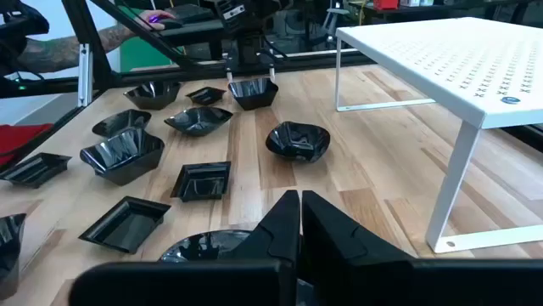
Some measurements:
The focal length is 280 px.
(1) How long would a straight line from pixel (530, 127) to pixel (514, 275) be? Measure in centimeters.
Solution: approximately 48.3 cm
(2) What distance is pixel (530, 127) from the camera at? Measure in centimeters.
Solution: approximately 38.5 cm
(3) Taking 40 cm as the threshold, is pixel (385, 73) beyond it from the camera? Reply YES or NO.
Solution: YES
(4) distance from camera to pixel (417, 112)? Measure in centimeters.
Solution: approximately 47.1 cm
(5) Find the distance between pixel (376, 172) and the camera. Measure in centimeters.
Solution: approximately 34.4 cm
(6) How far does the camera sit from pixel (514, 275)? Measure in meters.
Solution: approximately 0.035 m
